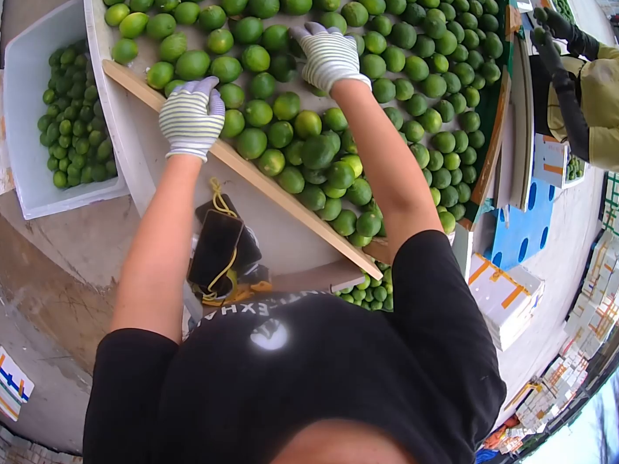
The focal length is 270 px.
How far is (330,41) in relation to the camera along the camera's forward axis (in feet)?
1.073

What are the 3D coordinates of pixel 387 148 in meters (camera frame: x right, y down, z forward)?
(0.099, -0.103, 0.317)

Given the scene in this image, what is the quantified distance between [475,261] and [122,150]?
200.8cm

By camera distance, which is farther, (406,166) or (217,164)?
(217,164)

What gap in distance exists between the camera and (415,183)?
31.4cm

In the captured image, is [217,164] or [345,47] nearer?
[345,47]

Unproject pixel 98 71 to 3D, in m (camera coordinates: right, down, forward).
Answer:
(-0.332, -0.254, 0.270)

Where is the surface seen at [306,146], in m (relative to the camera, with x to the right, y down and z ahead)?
(-0.004, -0.148, 0.453)

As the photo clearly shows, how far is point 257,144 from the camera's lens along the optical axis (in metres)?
0.445

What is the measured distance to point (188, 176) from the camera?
33.3cm

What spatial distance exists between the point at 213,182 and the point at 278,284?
1.315ft

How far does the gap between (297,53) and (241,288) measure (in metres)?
0.512

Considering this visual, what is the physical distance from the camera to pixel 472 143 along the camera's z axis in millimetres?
557

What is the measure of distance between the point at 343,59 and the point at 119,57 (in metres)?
0.384

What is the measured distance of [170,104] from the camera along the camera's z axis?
1.042ft

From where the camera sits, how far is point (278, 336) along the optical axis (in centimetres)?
23.0

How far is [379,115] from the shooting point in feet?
1.074

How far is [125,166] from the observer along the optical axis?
36.5cm

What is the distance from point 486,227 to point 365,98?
1755mm

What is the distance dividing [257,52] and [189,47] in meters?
0.128
